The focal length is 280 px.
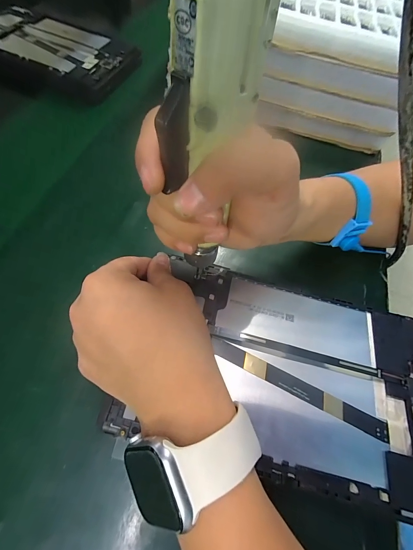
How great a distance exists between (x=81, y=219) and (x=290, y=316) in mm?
238

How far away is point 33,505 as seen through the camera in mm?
180

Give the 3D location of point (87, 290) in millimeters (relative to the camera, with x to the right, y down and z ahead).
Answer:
(-75, 10, 170)

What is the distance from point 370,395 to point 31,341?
27.7 cm

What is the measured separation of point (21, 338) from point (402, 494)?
0.302m

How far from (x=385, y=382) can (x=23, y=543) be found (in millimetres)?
278

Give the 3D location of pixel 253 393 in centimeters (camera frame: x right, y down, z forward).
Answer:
(3.5, 9.0, 21.2)

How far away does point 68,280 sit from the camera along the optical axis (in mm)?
260

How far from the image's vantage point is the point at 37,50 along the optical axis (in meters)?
0.401

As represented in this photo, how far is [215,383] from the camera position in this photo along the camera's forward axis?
150 millimetres

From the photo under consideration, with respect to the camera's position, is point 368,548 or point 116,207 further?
point 116,207

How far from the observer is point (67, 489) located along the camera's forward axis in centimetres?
18.6

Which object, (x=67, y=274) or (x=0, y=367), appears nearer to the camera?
(x=0, y=367)

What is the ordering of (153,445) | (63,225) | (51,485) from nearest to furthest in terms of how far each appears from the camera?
1. (153,445)
2. (51,485)
3. (63,225)

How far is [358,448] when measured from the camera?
8.06 inches

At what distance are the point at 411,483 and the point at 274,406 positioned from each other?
0.101 m

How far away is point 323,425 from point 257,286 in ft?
0.390

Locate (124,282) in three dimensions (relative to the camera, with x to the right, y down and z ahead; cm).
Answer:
(-5.2, 0.5, 17.0)

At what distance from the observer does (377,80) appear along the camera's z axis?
1.153 feet

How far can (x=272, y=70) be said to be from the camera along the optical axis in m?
0.363

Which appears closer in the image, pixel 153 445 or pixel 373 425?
pixel 153 445

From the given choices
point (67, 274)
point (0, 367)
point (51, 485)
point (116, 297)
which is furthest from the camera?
point (67, 274)

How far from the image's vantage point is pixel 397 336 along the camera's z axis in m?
0.252
